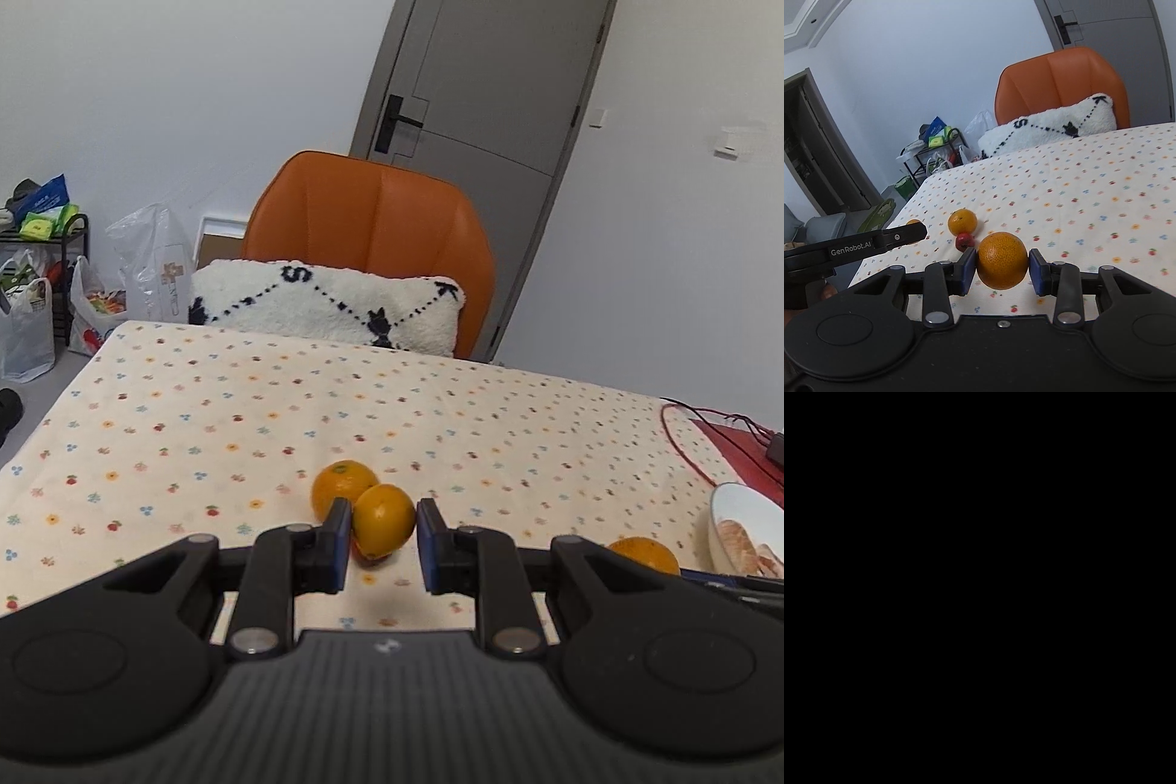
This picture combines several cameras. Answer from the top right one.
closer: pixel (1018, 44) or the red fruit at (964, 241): The red fruit at (964, 241)
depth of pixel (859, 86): 2.01 m
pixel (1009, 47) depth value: 1.43 m
